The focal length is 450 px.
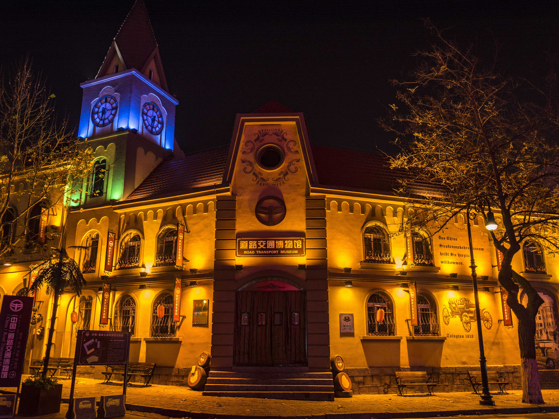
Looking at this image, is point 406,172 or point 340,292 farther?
point 406,172

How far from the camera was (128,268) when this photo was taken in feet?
67.5

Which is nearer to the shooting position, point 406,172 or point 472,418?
point 472,418

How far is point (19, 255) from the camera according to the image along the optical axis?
2358 cm

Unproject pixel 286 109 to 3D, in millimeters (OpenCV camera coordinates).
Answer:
(304, -4360, 19670)

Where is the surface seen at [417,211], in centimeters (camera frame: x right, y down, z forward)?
(614, 8, 2002)

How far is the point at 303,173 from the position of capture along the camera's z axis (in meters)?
19.0

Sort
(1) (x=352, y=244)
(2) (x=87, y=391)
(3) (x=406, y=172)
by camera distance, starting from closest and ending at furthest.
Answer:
1. (2) (x=87, y=391)
2. (1) (x=352, y=244)
3. (3) (x=406, y=172)

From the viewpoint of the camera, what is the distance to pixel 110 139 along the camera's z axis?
2422cm

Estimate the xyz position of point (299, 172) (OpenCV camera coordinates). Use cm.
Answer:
(84, -156, 1904)

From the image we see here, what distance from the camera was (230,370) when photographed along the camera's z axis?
55.0ft

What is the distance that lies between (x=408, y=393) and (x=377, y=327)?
105 inches

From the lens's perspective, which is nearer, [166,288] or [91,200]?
[166,288]

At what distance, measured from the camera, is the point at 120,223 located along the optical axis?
2149 cm

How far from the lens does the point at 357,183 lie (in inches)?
804

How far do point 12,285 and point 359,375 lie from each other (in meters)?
18.2

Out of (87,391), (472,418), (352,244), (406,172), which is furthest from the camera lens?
(406,172)

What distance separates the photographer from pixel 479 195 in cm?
1516

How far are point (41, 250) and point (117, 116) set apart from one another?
8.72 metres

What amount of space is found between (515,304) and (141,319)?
14.7 m

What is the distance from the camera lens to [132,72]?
83.4ft

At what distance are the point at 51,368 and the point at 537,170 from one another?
22491mm

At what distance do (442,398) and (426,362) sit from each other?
7.54 feet
